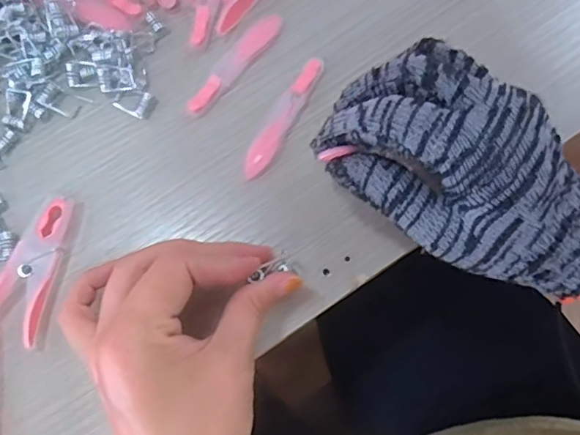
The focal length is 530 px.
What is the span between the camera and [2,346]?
278 millimetres

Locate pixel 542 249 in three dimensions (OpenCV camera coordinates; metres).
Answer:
(0.108, 0.014, 0.228)

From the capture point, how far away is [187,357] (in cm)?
21.9

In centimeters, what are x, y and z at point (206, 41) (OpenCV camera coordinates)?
(-4.9, -10.3, 31.1)

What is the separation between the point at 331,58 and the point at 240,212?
109 millimetres

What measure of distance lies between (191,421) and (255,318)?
52mm

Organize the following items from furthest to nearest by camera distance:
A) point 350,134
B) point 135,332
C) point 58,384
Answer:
point 58,384 → point 350,134 → point 135,332

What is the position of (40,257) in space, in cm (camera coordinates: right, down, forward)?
(-13.3, 2.1, 28.3)

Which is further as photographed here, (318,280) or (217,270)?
(318,280)

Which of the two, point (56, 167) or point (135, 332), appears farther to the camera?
point (56, 167)

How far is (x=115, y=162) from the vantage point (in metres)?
0.303

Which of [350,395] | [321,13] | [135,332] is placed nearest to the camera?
[135,332]

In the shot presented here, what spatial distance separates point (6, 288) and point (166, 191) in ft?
0.322

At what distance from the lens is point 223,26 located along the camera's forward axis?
0.311 metres

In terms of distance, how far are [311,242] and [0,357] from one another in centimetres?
17.3

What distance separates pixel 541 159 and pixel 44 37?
27.3 centimetres

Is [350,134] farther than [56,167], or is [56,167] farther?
[56,167]

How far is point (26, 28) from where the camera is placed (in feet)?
1.009

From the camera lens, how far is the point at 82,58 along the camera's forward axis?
307 mm

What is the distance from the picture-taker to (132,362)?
0.206 meters

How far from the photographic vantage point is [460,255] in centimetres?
23.4

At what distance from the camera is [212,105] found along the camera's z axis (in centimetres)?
30.5

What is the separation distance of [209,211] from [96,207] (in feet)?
0.209
